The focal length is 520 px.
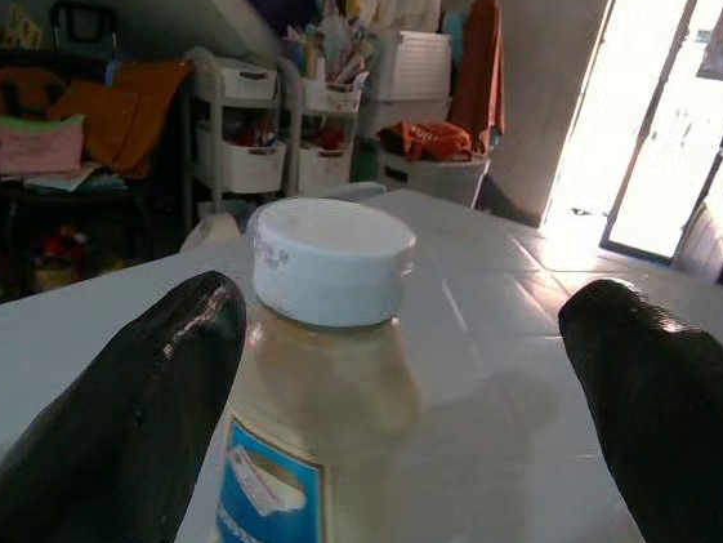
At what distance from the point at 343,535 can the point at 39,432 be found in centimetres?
10.6

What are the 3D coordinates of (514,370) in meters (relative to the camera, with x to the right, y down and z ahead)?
(0.100, 0.065, 0.340)

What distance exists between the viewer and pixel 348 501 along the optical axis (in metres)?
0.14

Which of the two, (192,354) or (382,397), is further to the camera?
(382,397)

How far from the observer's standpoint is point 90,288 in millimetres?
367

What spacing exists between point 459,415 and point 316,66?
1436mm

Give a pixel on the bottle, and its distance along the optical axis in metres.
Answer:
(322, 394), 0.126 metres

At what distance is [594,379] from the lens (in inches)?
3.58

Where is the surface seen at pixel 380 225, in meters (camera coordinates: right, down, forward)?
(0.005, -0.011, 0.121)

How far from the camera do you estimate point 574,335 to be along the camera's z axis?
3.95 inches

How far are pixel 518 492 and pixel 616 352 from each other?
0.620 ft

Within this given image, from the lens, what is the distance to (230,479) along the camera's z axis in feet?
0.50

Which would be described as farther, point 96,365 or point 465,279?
point 465,279

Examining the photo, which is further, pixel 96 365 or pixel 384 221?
pixel 384 221

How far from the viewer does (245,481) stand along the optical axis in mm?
144

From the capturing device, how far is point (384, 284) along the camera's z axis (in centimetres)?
11.1

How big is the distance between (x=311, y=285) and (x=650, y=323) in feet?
0.20

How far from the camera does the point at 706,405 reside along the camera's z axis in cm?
6.5
